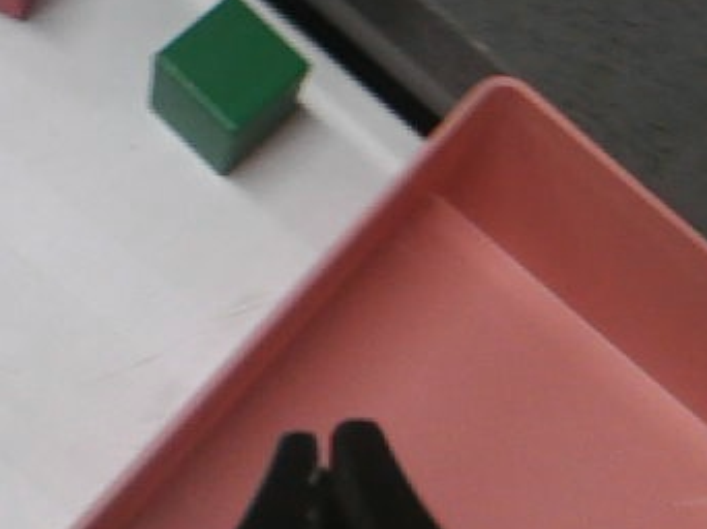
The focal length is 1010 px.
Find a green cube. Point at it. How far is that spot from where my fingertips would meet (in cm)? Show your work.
Where the fingertips would meet: at (342, 505), depth ≈ 11.7 cm
Green cube: at (230, 77), depth ≈ 40.9 cm
Forward = object depth - fingertip depth = 40.9 - 11.7 = 29.2 cm
Right of the fingertips ≈ -4.4 cm
Down from the fingertips ≈ -9.4 cm
Straight-line distance = √(forward² + right² + down²) = √(29.2² + (-4.4)² + (-9.4)²) = 31.0 cm
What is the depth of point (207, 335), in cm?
42.8
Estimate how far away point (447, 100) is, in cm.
43.1
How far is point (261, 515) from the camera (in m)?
0.092
